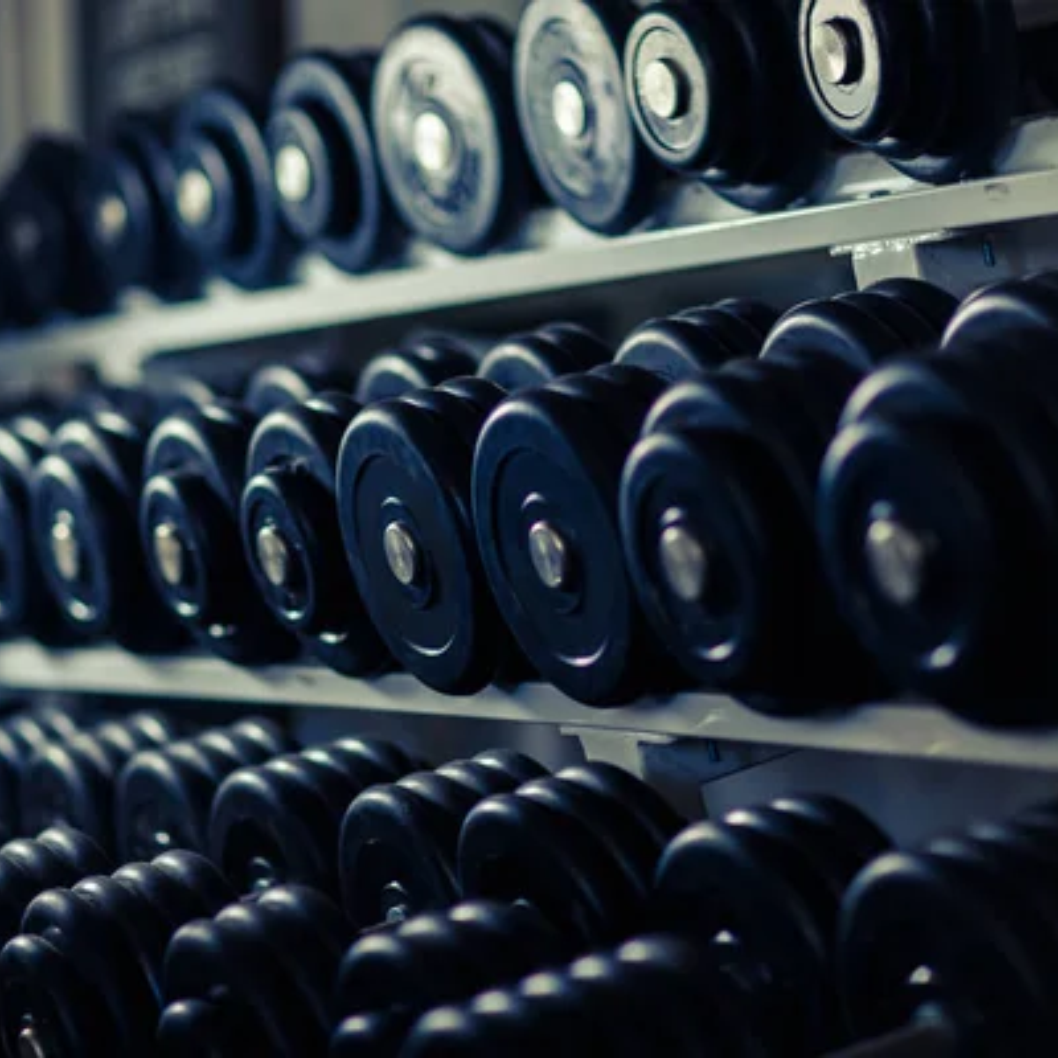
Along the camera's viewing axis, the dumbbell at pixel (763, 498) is 5.3 ft out.
